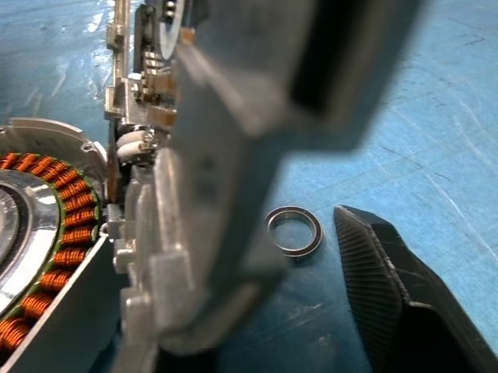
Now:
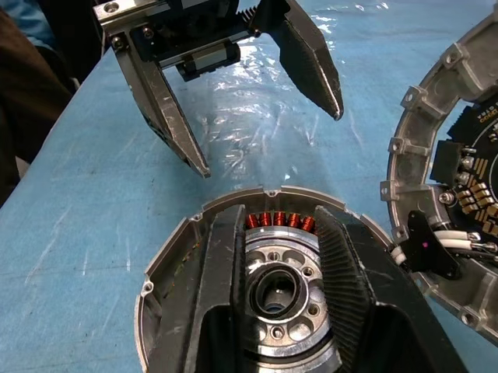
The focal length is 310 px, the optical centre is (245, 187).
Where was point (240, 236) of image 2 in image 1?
on the gripper
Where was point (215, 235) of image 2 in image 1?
on the gripper
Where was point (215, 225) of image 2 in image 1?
on the gripper
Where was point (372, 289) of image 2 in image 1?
on the gripper
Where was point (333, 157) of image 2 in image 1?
hidden
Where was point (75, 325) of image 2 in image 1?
out of view
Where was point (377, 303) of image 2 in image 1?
on the gripper
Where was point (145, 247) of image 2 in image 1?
out of view
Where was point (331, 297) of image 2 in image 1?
on the gripper
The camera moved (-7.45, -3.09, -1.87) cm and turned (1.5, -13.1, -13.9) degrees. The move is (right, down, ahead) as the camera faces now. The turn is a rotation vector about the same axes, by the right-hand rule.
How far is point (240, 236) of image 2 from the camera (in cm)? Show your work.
Match in image 1: it moves with the camera, so can't triangulate
Estimated depth ≈ 7.7 cm
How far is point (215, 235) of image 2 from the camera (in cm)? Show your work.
Match in image 1: it moves with the camera, so can't triangulate
Estimated depth ≈ 7.8 cm
